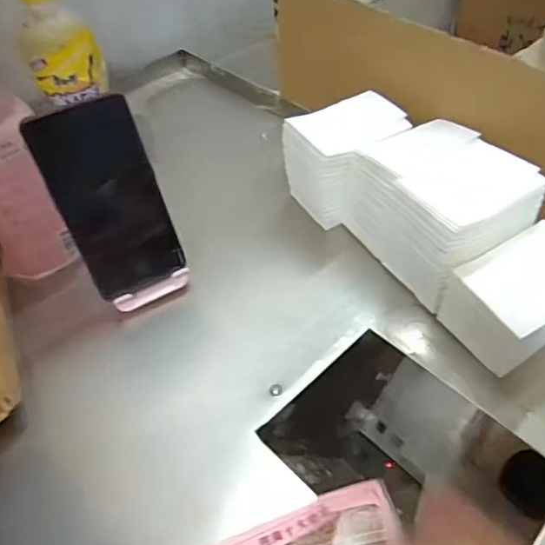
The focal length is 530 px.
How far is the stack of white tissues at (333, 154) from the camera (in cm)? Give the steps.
Edges: (376, 93), (297, 202)
True span parallel to the image plane ≈ 13.5 cm
Apparent span = √((376 − 297)² + (202 − 93)²) = 135 px
Depth = focal length × true span / apparent span = 530 × 13.5 / 135 = 53.0 cm
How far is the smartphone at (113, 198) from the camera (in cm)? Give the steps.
Edges: (68, 105), (140, 290)
True span parallel to the image plane ≈ 15.8 cm
Apparent span = √((140 − 68)² + (290 − 105)²) = 199 px
Depth = focal length × true span / apparent span = 530 × 15.8 / 199 = 42.1 cm
